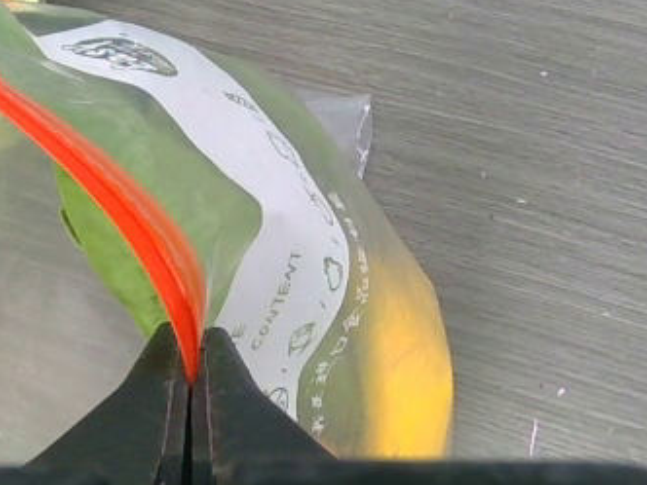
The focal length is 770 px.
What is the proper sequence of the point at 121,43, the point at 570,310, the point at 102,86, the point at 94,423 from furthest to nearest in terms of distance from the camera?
the point at 570,310 → the point at 121,43 → the point at 102,86 → the point at 94,423

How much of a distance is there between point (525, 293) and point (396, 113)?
107mm

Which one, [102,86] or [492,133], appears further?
[492,133]

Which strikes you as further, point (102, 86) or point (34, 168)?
point (34, 168)

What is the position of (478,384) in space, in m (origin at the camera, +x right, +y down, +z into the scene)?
(0.072, 0.067, 0.375)

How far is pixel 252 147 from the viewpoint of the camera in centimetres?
17.8

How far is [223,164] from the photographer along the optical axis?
6.59 inches

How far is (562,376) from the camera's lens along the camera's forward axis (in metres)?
0.38

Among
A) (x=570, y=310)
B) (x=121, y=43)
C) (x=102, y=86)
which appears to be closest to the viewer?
(x=102, y=86)

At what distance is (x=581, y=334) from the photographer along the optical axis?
37.7 cm

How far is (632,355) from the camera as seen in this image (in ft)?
1.23

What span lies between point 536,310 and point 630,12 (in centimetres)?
15.2

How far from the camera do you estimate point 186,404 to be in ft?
0.34

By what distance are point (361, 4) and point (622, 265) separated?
0.18m

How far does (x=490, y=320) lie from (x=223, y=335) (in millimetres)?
261

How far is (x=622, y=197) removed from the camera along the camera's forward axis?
385 mm

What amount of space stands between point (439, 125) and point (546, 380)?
13.2 cm

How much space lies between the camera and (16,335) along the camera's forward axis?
1.266ft

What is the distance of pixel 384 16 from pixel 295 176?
0.796 ft

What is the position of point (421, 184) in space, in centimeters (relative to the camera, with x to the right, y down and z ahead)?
(4.7, -2.9, 38.9)

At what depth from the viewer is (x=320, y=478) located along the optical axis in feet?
0.11

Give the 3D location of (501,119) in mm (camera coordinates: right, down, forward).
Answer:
(85, -60, 392)

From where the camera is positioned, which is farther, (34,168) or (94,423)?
(34,168)
